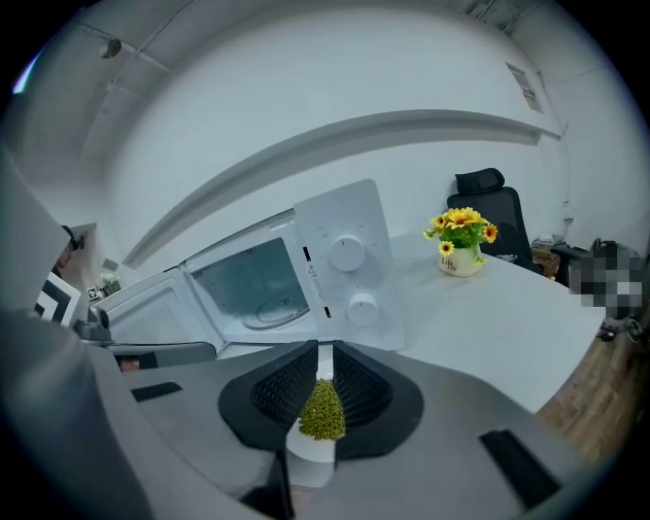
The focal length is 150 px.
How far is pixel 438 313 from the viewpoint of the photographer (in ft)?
0.832

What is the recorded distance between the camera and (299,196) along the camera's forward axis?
0.942 m

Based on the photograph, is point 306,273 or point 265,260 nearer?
point 306,273

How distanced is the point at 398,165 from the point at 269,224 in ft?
3.243

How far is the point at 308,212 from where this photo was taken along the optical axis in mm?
169

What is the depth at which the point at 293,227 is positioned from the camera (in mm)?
213

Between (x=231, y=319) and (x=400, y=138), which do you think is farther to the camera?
(x=400, y=138)

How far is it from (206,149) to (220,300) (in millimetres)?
1048

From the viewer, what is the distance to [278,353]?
0.083m

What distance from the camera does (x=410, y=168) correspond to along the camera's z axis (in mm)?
838

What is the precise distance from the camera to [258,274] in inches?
21.44

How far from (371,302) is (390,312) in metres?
0.040

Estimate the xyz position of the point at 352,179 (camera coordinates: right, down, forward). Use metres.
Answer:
(0.171, -0.495, 0.890)

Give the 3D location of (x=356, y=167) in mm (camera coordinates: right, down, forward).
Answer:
(197, -572, 869)

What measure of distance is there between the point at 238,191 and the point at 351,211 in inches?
43.56

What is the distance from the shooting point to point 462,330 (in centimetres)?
19.6

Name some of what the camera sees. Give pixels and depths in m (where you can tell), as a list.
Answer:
- wall sign [524, 88]
- vase [458, 263]: 0.320 m
- microwave [349, 265]: 0.161 m

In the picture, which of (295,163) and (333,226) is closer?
(333,226)
